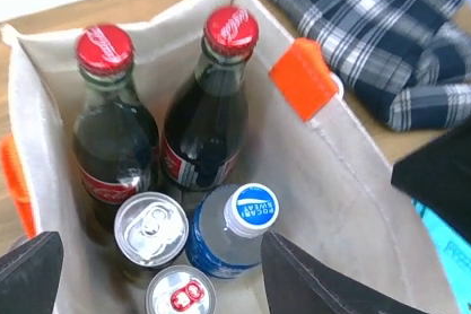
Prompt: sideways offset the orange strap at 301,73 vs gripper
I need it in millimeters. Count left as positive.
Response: -76

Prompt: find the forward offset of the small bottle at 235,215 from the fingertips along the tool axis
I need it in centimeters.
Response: 7.8

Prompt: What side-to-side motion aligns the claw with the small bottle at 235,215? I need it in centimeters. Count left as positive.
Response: -4.1

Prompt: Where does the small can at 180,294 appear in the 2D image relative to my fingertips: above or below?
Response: below

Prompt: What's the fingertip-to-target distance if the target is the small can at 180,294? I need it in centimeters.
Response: 18.2

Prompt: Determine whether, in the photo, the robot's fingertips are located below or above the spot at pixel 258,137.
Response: below

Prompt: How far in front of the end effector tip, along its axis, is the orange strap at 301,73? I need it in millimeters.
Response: 129

